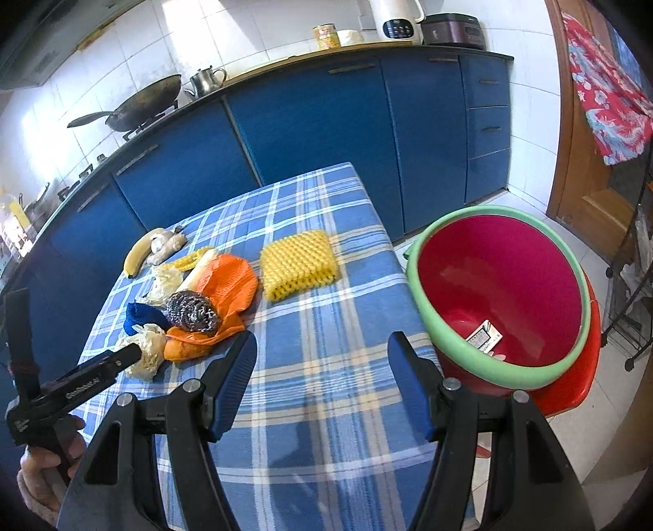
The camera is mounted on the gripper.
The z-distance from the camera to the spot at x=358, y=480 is 11.9 cm.
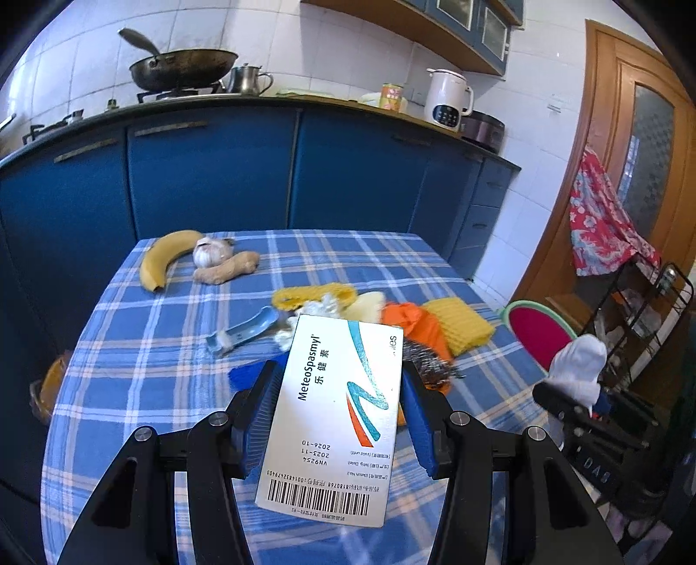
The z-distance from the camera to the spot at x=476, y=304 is 36.8 cm.
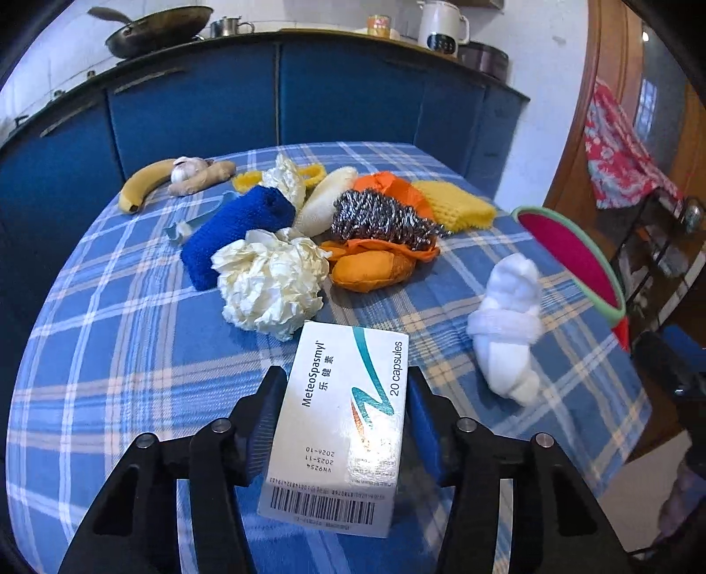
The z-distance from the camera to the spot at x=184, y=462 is 6.1 cm.
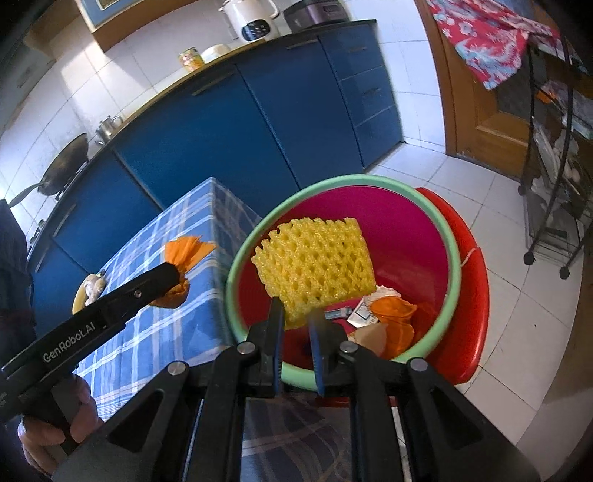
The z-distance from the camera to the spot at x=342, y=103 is 83.5 cm.
